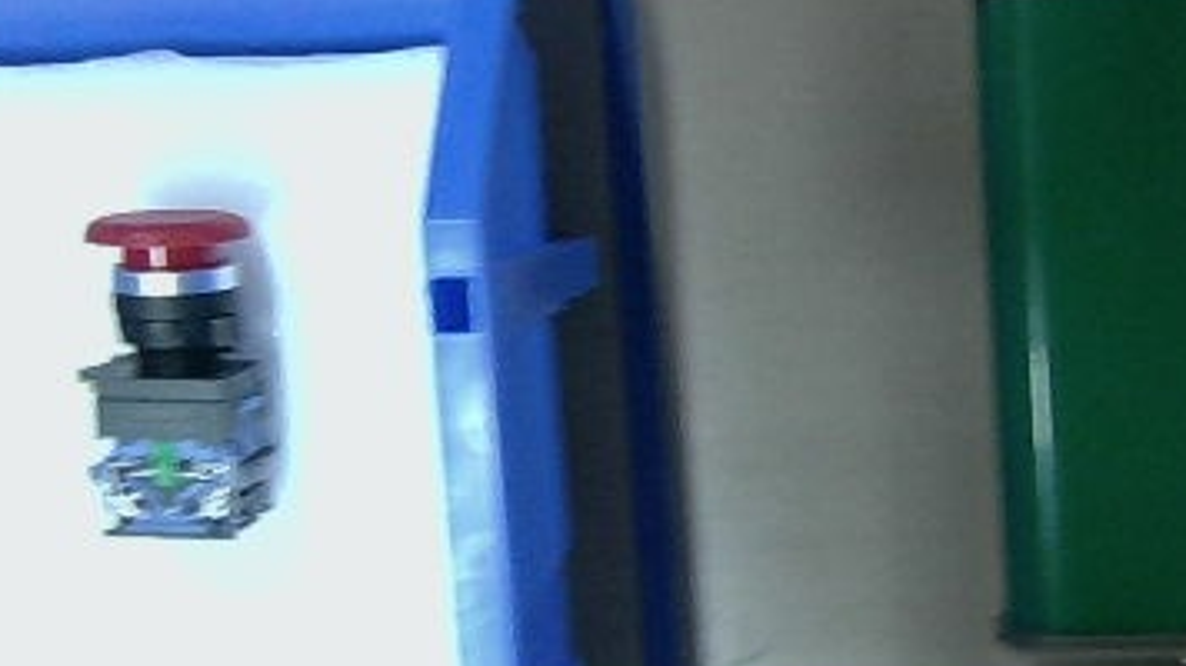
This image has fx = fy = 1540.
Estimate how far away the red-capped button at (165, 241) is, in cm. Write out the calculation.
Real span ≈ 3.3 cm
Edge pixels: (88, 241), (234, 241)
Apparent span = 234 − 88 = 146 px
Depth = focal length × real span / apparent span = 1540 × 3.3 / 146 = 34.8 cm
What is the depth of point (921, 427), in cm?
42.8
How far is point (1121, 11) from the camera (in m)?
0.349
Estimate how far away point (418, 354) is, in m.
0.397
